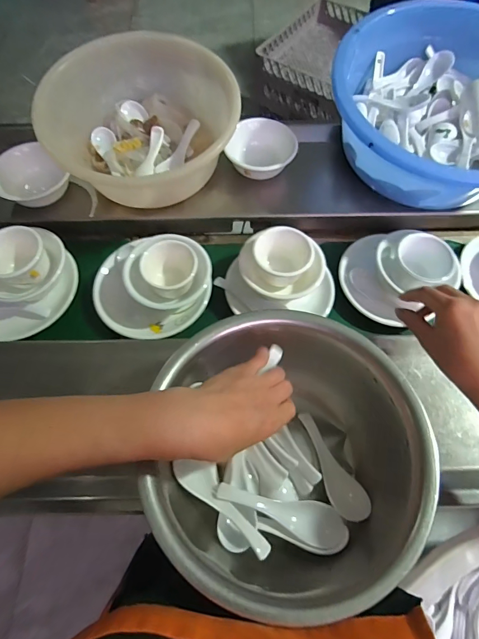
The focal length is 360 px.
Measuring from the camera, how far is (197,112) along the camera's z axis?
0.577 metres

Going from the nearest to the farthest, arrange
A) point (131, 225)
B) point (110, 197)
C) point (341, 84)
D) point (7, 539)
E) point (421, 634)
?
point (421, 634)
point (341, 84)
point (110, 197)
point (131, 225)
point (7, 539)

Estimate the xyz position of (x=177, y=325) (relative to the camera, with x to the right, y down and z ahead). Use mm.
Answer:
(-83, 8, 486)

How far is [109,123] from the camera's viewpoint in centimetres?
58.9

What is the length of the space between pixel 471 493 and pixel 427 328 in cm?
17.7

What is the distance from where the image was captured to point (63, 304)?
0.503m

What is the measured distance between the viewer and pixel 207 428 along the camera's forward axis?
0.883 feet

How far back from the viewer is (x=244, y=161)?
581 mm

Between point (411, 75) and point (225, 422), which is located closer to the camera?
point (225, 422)

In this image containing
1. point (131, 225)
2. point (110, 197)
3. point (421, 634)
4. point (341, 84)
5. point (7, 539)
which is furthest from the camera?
point (7, 539)

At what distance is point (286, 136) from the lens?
0.554m

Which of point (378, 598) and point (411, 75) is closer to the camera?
point (378, 598)

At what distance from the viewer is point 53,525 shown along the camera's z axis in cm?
115.7

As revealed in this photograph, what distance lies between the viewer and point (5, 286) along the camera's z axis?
507 millimetres

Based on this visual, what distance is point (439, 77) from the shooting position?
1.872ft

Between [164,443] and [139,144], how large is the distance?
19.42 inches

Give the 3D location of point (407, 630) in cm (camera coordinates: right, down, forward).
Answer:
(11.1, 20.6, 24.0)

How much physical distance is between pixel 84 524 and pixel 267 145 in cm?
124.7

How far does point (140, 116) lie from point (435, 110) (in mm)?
457

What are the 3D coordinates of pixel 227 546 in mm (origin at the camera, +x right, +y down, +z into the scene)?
(-11, 201, 322)

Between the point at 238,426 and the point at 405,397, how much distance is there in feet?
0.531

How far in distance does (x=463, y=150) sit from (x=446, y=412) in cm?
36.1

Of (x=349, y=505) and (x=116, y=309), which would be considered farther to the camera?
(x=116, y=309)
